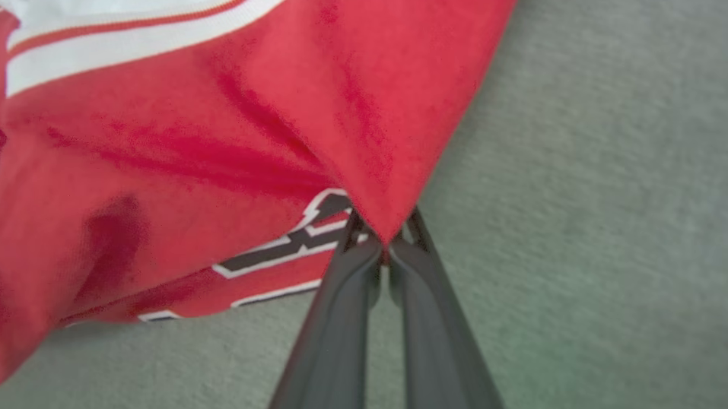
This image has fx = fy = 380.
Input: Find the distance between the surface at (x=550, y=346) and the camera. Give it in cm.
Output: Around 11.3 cm.
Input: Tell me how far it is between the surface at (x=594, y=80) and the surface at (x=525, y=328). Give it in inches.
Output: About 3.1 in, straight-line.
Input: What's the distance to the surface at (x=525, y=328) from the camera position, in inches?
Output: About 4.5 in from the camera.
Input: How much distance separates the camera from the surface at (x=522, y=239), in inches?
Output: Depth: 4.4 in.
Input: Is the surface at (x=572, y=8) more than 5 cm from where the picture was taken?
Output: Yes.
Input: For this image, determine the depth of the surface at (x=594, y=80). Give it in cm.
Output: It's about 10.7 cm away.
